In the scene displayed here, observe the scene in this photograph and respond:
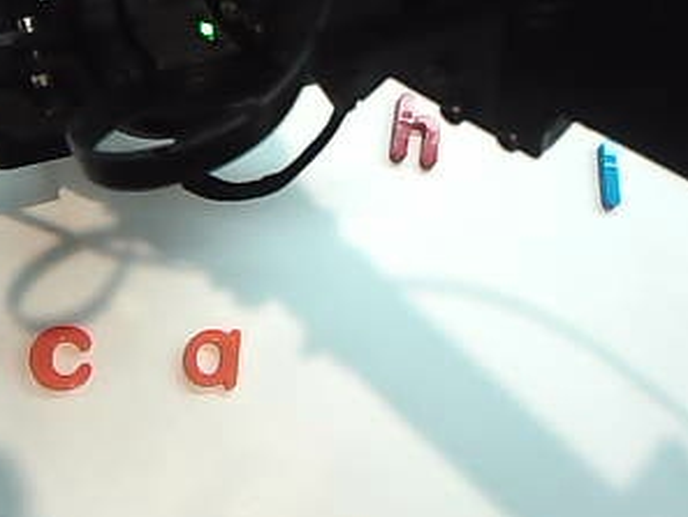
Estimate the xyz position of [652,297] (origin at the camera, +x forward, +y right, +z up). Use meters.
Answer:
(0.471, 0.138, -0.018)

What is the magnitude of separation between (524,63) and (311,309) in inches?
10.36

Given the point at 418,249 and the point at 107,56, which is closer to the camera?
the point at 107,56

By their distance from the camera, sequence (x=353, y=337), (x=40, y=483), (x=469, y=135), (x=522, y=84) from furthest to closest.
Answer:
1. (x=469, y=135)
2. (x=353, y=337)
3. (x=40, y=483)
4. (x=522, y=84)

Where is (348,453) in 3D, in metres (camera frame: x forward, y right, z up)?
(0.418, 0.002, -0.077)

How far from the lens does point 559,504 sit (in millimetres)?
433

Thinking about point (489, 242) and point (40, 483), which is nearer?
point (40, 483)

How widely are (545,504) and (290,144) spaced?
0.182m

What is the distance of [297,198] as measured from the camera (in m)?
0.443

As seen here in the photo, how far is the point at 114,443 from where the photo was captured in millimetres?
397

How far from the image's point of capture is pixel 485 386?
17.29 inches

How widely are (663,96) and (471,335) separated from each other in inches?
11.12

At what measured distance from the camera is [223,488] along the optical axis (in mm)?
403

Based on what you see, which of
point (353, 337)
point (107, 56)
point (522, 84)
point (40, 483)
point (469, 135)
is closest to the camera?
point (522, 84)

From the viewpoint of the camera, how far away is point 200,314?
419 millimetres

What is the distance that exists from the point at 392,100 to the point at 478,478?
0.167 m

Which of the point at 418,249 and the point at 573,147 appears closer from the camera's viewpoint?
the point at 418,249

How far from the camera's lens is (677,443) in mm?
454

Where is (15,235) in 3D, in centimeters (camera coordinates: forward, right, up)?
(41.0, -12.8, 0.9)

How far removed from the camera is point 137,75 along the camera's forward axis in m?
0.280

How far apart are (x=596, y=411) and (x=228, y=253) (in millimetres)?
169

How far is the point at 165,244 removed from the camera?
423 millimetres

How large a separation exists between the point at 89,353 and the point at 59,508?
57mm
